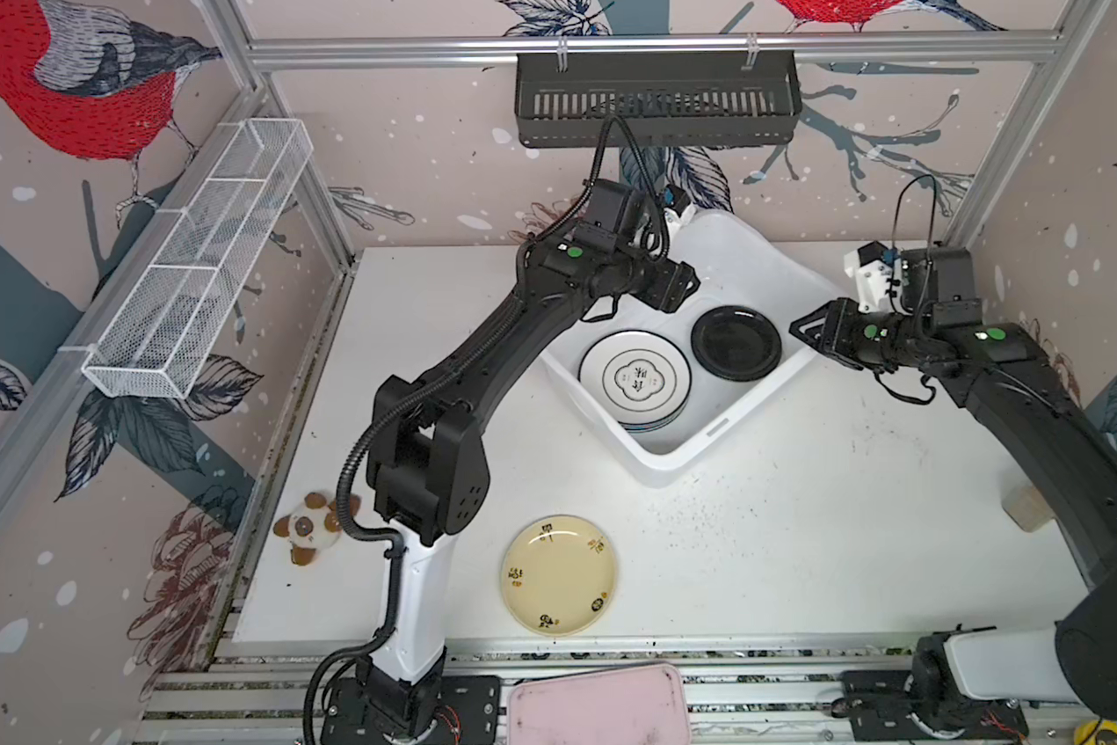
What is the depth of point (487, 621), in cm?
82.6
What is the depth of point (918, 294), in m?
0.645
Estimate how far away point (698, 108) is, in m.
1.070
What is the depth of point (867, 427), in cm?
99.4
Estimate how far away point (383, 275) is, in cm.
123.4
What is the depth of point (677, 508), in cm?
91.2
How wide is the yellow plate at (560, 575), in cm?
15.6
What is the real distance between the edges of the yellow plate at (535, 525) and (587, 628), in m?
0.147
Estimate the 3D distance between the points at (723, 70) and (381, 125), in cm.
57.0
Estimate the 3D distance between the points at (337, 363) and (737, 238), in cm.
71.4
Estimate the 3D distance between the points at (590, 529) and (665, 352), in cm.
31.0
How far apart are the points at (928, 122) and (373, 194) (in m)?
0.984
